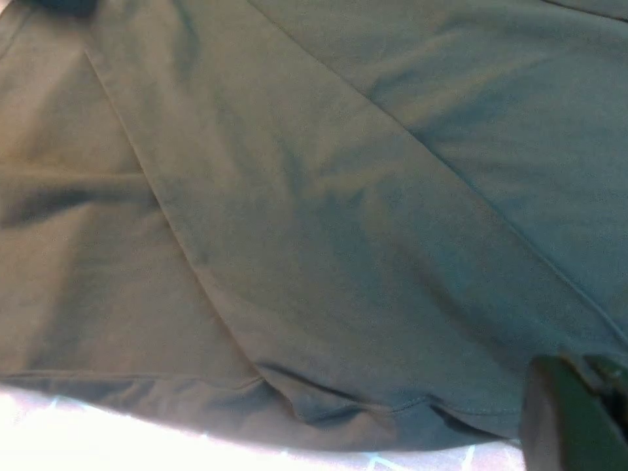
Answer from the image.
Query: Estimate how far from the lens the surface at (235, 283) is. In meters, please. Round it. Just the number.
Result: 0.39
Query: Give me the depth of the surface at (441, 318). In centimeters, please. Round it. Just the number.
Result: 36
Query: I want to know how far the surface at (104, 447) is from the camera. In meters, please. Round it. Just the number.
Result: 0.35
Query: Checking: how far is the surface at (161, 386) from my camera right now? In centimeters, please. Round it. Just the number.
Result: 36
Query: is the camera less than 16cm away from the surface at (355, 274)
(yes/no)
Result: no
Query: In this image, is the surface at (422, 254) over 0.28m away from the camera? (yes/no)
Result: yes
